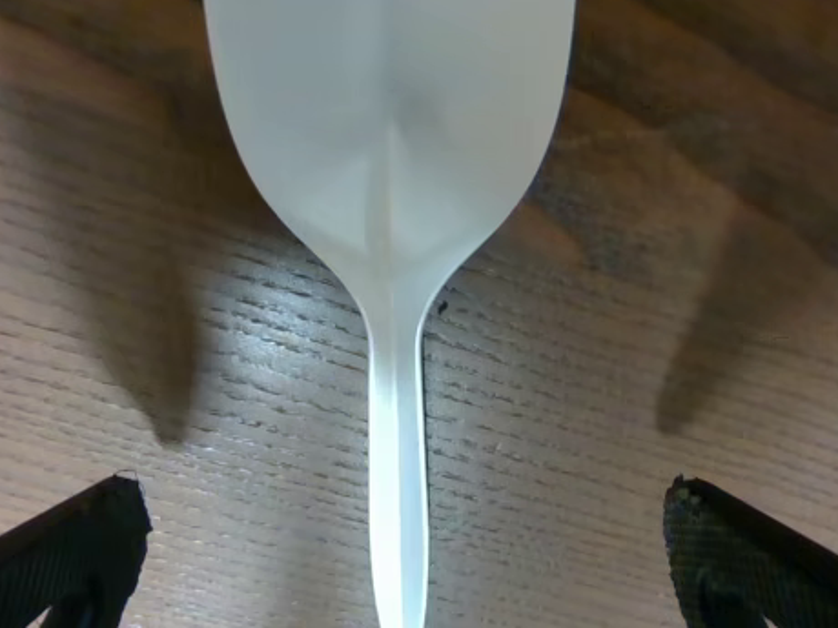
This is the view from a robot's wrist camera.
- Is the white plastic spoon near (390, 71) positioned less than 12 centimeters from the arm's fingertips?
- yes
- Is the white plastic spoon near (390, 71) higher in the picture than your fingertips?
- yes
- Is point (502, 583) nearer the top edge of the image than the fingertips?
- no
